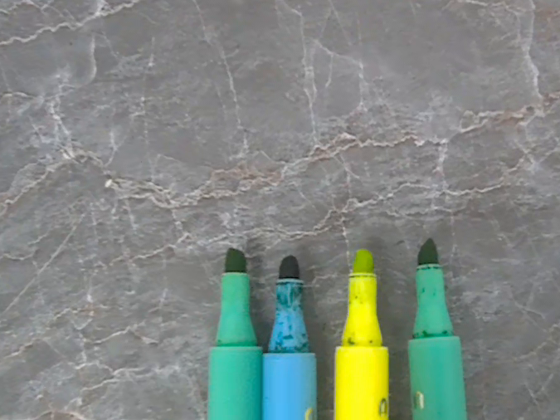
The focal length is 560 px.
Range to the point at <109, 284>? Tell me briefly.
Somewhere near 17.6 cm.
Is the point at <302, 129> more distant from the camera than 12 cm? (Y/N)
Y.
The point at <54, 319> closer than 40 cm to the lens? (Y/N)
Y.
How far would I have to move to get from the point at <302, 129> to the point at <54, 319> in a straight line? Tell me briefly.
Roughly 9.1 cm.
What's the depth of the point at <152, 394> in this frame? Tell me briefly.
Roughly 16.7 cm.
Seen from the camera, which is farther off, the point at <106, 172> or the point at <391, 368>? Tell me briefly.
The point at <106, 172> lies farther out.
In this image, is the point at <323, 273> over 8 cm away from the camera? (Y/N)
Y.
